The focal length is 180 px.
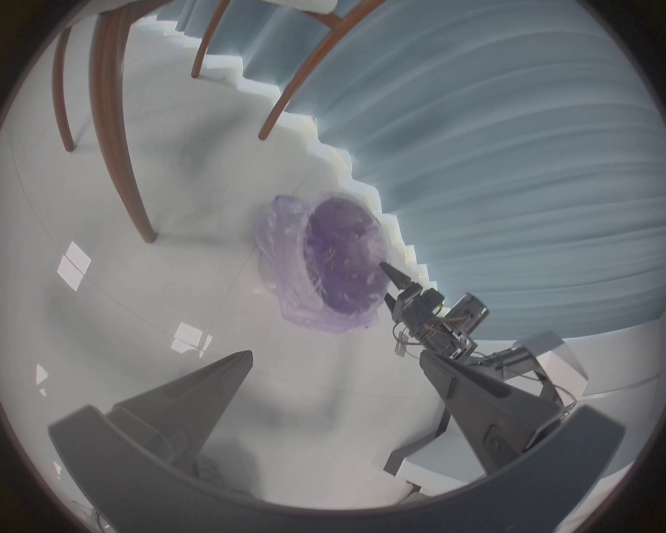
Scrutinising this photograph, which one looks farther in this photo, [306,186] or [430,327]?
[306,186]

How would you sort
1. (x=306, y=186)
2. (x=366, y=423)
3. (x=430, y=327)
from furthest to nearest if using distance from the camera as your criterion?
(x=366, y=423), (x=306, y=186), (x=430, y=327)

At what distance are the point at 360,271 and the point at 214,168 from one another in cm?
44.9

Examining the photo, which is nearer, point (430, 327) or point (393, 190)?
point (430, 327)

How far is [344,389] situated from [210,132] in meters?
0.920

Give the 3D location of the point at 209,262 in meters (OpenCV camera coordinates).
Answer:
(-0.277, -0.010, 0.358)

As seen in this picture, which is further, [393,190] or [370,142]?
[393,190]

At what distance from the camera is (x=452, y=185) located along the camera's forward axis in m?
0.559

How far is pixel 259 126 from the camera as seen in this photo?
0.459 m

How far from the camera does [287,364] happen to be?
1.490 feet

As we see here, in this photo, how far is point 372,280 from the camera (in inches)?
15.26

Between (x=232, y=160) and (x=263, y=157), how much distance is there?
96mm

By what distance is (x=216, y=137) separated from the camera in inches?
14.61

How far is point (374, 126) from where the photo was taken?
52.1 centimetres

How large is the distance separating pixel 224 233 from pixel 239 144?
0.272 m

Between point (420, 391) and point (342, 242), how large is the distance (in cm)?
127.4

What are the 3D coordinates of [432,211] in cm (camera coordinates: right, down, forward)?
(46.0, -25.7, 75.1)

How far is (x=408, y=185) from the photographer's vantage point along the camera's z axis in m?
0.682

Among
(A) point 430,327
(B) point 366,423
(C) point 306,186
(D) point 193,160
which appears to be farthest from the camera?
(B) point 366,423

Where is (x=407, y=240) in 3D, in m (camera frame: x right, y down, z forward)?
(0.386, -0.134, 0.887)

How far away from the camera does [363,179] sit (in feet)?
2.241

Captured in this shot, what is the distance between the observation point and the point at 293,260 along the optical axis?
0.245 metres

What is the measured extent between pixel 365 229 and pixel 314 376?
1.495ft
